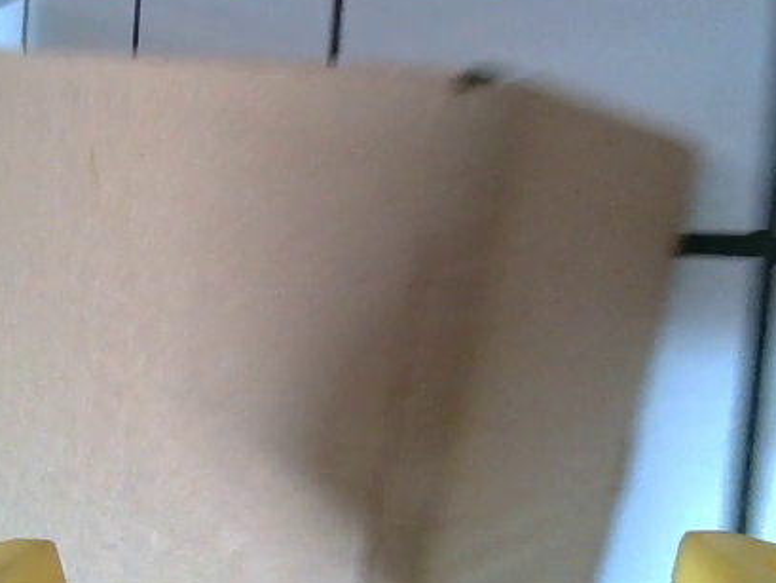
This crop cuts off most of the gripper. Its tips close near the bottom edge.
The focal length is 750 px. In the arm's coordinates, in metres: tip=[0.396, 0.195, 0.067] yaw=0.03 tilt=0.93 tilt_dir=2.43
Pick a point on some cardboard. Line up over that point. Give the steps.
Cardboard: at (285, 338)
Where the gripper would land: (377, 572)
Gap right in the picture ~ -0.016 m
Gap up in the picture ~ 0.029 m
Picture right, in the arm's axes = (cos(yaw), sin(yaw)) = (cos(0.03), sin(0.03)) = (1.000, 0.030)
Picture up, in the arm's axes = (-sin(yaw), cos(yaw)) = (-0.030, 1.000)
Move = gap right * picture right + gap up * picture up = -0.016 * (1.000, 0.030) + 0.029 * (-0.030, 1.000) = (-0.017, 0.029) m
Goal = tip + move = (0.396, 0.195) + (-0.017, 0.029) = (0.379, 0.224) m
Distance to move = sqrt((-0.017)**2 + 0.029**2) = 0.034 m
Lined up before the move (within 0.02 m)? 0.034 >= 0.02, so no
